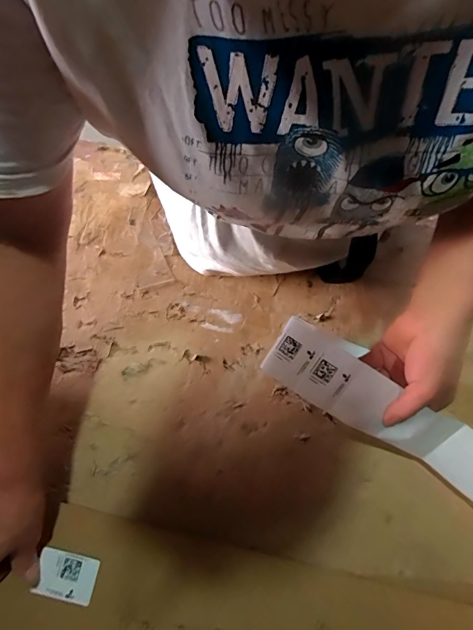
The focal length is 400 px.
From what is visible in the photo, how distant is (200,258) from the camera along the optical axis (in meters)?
0.49

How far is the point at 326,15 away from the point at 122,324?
0.41 metres

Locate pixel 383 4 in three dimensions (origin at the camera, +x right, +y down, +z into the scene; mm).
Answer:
(61, -128, 165)

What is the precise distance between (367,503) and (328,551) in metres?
0.07

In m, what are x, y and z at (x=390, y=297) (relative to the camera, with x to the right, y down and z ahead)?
(0.197, -0.022, 0.511)

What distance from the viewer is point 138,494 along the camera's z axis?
440 mm

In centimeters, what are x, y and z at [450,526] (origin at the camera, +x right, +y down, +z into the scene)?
(23.4, 23.1, 43.5)

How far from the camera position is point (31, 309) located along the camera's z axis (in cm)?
30.7

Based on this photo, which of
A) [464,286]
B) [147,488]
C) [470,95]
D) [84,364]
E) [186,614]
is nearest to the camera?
[470,95]

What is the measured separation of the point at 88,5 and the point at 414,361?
13.60 inches

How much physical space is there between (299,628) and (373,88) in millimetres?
452

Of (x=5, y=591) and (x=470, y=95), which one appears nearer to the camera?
(x=470, y=95)

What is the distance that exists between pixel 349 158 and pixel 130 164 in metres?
0.46

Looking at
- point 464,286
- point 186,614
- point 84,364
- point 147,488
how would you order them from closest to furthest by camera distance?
point 464,286, point 186,614, point 147,488, point 84,364

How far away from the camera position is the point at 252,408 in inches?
18.45

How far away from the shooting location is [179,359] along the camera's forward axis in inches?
19.25

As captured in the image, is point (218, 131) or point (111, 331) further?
point (111, 331)

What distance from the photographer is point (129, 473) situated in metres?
0.45

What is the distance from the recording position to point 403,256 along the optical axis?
20.76 inches

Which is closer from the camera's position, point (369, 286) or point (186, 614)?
point (186, 614)

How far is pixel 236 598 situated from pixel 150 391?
0.23 meters

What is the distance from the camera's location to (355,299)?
1.661ft

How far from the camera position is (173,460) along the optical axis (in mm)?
452
